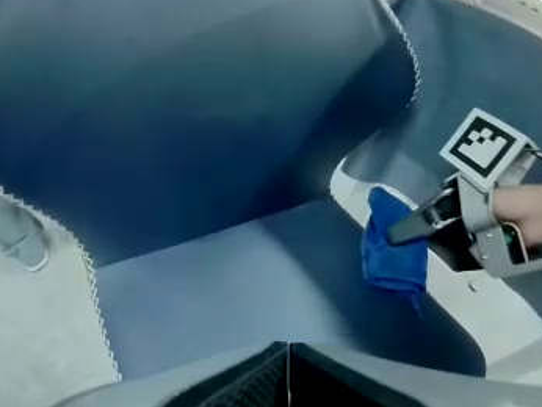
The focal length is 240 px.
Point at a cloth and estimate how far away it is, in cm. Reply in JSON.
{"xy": [392, 268], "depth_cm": 28.6}
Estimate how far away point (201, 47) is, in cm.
14.6
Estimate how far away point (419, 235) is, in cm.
25.8
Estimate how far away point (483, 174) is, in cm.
18.8
